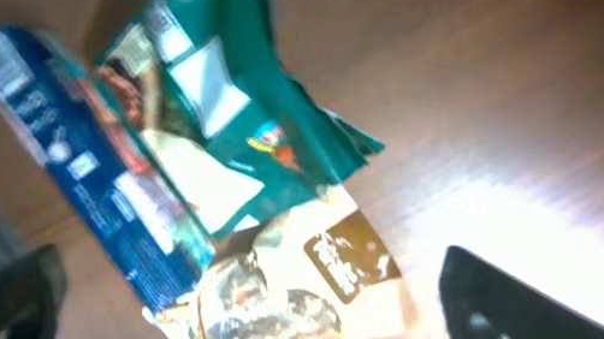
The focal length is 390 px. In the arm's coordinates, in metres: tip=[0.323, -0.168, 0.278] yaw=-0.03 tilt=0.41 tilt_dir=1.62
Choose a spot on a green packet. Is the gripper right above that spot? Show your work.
Green packet: pixel (253, 150)
Spot straight below the gripper: (265, 161)
Gap right in the picture ≈ -0.008 m
Gap up in the picture ≈ 0.009 m
Picture right, in the arm's axes = (cos(yaw), sin(yaw)) = (cos(-0.03), sin(-0.03)) = (1.000, -0.030)
Picture up, in the arm's axes = (-sin(yaw), cos(yaw)) = (0.030, 1.000)
Move = gap right · picture right + gap up · picture up = -0.008 · (1.000, -0.030) + 0.009 · (0.030, 1.000) = (-0.008, 0.009) m
Goal = tip + move = (0.323, -0.168) + (-0.008, 0.009) = (0.315, -0.159) m
Distance to move = √((-0.008)² + 0.009²) = 0.012 m
Lined up (within 0.02 m)? 0.012 < 0.02, so yes
